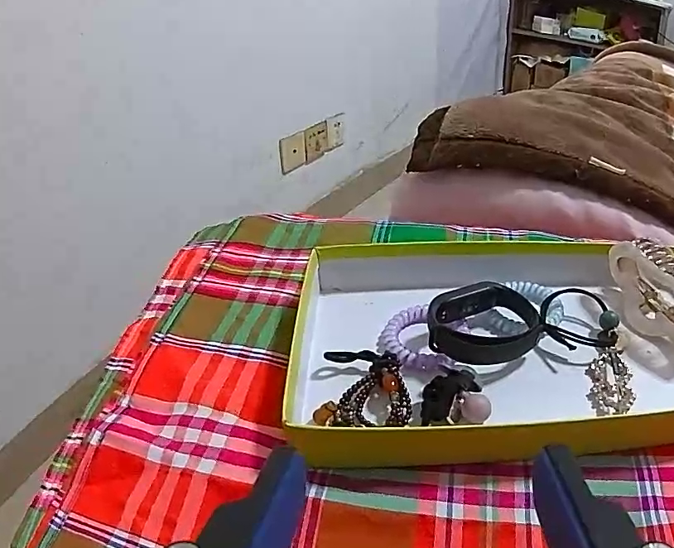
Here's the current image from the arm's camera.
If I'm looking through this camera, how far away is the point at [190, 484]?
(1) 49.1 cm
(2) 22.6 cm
2

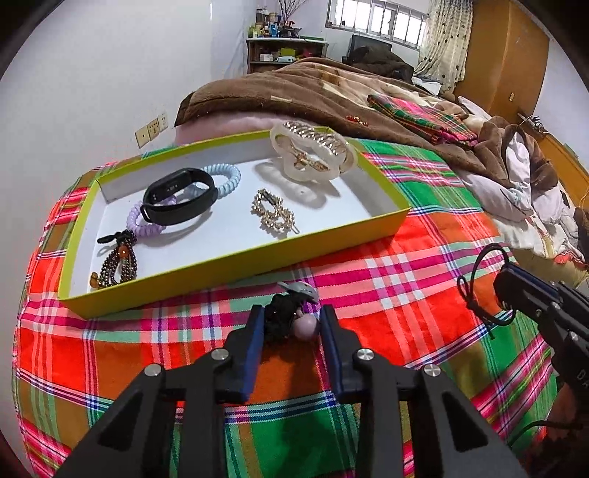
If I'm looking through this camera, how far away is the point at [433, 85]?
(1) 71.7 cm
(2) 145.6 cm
2

